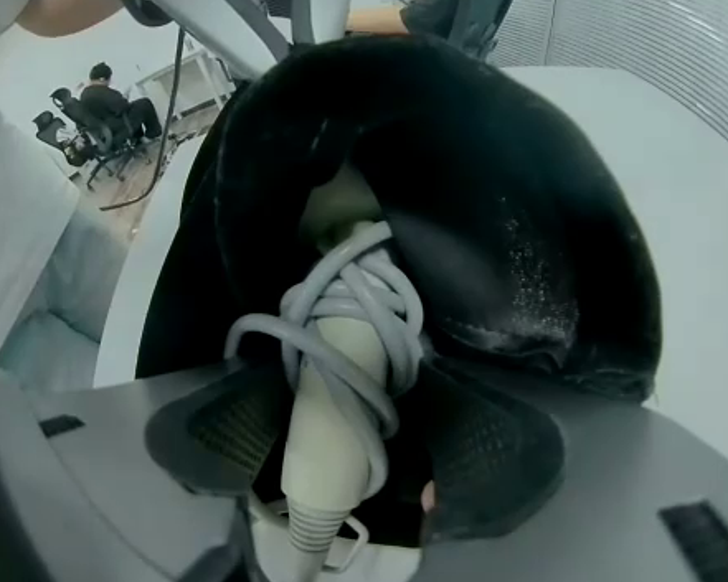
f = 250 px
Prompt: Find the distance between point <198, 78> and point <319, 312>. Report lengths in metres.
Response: 3.33 metres

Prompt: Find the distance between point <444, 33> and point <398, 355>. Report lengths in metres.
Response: 1.04 metres

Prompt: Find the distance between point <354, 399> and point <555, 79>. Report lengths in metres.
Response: 0.50 metres

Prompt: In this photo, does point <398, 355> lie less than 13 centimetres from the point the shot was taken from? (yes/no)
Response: yes

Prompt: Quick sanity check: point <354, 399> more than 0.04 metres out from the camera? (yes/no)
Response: yes

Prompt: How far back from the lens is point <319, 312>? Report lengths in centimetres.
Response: 9 centimetres or so.

